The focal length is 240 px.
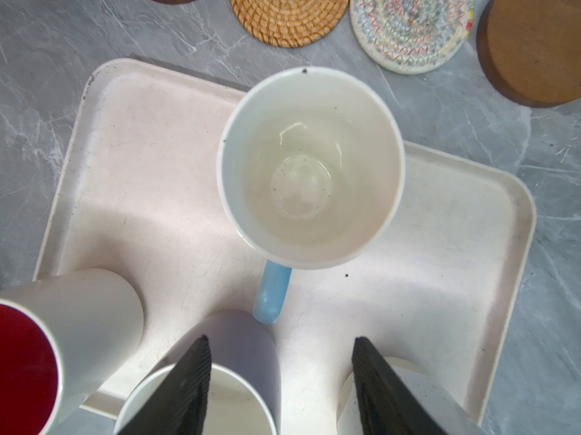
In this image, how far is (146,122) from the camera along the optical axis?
208mm

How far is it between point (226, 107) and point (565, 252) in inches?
12.36

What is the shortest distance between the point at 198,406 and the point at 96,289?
0.471ft

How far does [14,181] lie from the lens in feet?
0.695

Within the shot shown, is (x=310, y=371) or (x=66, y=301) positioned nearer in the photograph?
(x=66, y=301)

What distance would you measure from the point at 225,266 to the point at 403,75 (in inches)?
8.66

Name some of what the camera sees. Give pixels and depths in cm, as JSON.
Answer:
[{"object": "light blue cup", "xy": [311, 166], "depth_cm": 20.5}]

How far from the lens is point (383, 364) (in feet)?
0.257

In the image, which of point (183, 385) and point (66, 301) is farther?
point (66, 301)

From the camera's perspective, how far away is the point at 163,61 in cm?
21.1

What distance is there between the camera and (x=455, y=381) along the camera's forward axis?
0.213 m

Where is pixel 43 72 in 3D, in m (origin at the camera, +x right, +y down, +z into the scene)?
(-0.221, -0.121, 0.210)

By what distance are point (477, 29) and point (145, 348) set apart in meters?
0.386

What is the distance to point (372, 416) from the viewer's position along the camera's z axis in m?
0.080

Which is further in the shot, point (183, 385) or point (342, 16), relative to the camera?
point (342, 16)

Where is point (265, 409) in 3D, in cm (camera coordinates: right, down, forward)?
(-1.3, 9.1, 12.7)

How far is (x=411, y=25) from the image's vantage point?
0.204m

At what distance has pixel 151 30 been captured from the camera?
0.210m
